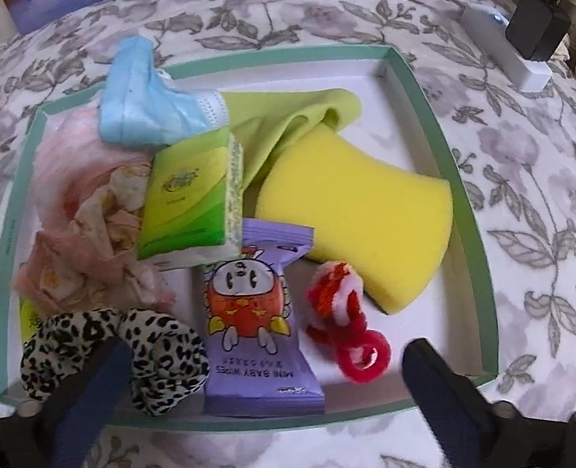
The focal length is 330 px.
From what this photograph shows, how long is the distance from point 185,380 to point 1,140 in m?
0.321

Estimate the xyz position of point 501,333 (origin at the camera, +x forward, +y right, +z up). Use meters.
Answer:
(0.166, 0.134, -0.060)

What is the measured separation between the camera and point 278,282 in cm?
13.7

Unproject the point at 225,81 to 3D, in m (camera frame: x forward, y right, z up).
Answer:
(0.228, -0.045, 0.117)

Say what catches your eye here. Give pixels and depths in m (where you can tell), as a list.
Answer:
- white power strip (509, 48): 0.233 m
- blue face mask (146, 107): 0.147 m
- red fuzzy hair tie (344, 327)
- lime cloth (290, 118): 0.167 m
- green tissue pack (194, 198): 0.138 m
- leopard scrunchie (167, 355): 0.141 m

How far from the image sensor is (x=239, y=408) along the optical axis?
0.473 ft

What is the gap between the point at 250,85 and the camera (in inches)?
9.19

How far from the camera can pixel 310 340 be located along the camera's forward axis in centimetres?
16.6

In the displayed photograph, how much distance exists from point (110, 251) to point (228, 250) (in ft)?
0.200

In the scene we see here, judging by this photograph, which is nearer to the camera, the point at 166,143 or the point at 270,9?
the point at 166,143

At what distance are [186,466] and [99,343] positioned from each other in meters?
0.088

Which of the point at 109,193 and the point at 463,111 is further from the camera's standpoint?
the point at 463,111

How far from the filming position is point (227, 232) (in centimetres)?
13.3

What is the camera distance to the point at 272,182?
165 mm

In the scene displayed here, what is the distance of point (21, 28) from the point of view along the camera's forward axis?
1.028 ft

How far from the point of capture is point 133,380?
135mm

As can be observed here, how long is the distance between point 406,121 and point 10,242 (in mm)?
293

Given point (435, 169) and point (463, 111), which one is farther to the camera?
point (463, 111)
